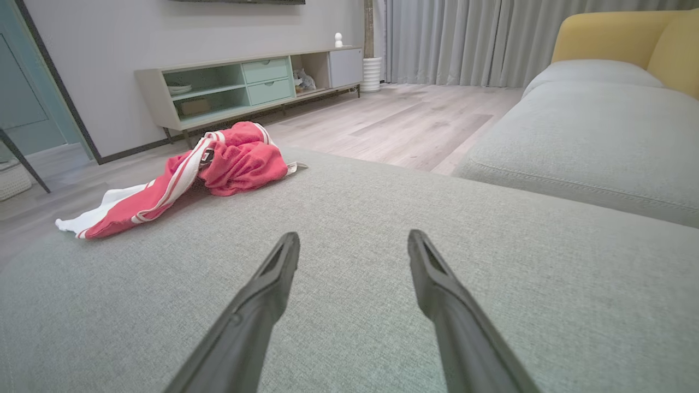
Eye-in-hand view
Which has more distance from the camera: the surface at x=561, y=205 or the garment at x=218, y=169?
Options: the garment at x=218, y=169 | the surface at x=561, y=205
the garment at x=218, y=169
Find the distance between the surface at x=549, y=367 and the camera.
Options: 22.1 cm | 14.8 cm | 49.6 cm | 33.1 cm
14.8 cm
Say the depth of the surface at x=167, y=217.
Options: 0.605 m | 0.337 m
0.337 m
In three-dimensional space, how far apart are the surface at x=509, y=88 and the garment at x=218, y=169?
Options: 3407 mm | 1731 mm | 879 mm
3407 mm
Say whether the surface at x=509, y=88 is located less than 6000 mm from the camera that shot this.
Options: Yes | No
Yes
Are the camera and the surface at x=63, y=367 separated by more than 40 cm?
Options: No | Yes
No
